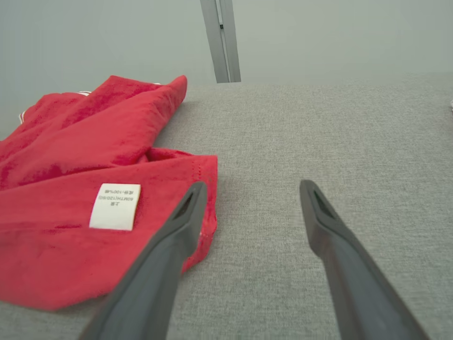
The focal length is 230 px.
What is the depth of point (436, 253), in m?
0.15
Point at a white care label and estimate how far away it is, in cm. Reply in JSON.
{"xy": [113, 214], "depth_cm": 15.5}
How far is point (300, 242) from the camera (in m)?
0.16
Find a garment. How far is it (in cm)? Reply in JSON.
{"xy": [27, 255], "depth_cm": 14.5}
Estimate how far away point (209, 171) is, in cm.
16.8
